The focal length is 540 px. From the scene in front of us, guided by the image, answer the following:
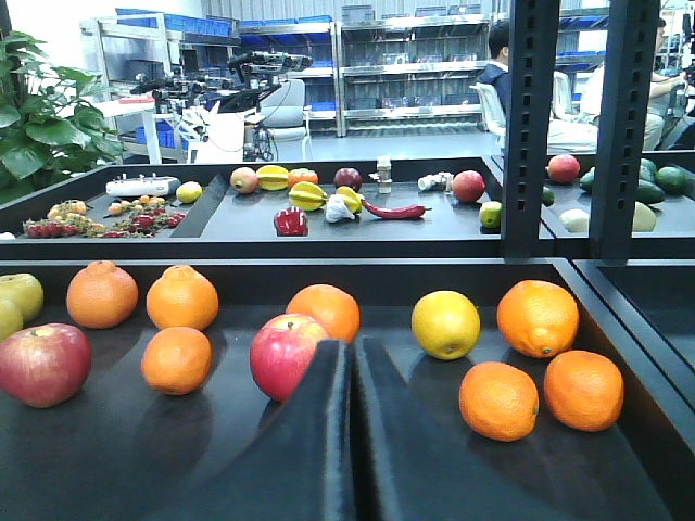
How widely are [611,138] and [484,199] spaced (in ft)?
2.011

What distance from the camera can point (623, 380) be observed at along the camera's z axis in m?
0.526

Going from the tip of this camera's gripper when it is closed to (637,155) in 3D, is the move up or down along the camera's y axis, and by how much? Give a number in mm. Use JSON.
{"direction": "up", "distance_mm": 151}

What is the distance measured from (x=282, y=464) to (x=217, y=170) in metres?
1.589

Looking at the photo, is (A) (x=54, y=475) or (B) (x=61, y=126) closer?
(A) (x=54, y=475)

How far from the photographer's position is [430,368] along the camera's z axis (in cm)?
65.5

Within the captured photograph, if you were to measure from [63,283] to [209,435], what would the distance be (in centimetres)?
46.2

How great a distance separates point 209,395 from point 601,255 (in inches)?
22.71

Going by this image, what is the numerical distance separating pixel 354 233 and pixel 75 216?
0.666 meters

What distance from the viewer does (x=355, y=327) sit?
2.211ft

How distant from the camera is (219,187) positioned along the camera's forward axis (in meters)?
1.537

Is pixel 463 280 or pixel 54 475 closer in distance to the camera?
pixel 54 475

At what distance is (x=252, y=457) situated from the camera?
2.87 inches

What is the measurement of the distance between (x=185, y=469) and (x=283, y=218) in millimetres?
632

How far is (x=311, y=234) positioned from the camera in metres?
1.158

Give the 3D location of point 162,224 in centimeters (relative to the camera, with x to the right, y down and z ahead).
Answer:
(-42.4, -5.0, 125.8)

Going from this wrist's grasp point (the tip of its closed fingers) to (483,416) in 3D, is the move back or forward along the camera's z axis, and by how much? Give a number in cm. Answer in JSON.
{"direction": "forward", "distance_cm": 38.2}

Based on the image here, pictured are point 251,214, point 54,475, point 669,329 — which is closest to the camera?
point 54,475

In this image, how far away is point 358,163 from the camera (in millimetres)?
1544

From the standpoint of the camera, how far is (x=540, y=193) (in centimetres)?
78.4

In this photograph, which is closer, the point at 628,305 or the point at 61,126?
the point at 628,305

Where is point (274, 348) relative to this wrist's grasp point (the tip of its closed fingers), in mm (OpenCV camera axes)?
(-74, 80, 449)

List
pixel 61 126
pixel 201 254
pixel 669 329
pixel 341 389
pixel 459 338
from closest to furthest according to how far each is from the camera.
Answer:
pixel 341 389, pixel 459 338, pixel 669 329, pixel 201 254, pixel 61 126

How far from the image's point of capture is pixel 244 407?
1.954 ft

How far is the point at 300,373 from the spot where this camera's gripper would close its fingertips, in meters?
0.453

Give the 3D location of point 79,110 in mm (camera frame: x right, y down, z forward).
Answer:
(-1185, -608, 2436)

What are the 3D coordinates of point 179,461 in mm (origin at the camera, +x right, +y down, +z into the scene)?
(-157, 207, 519)
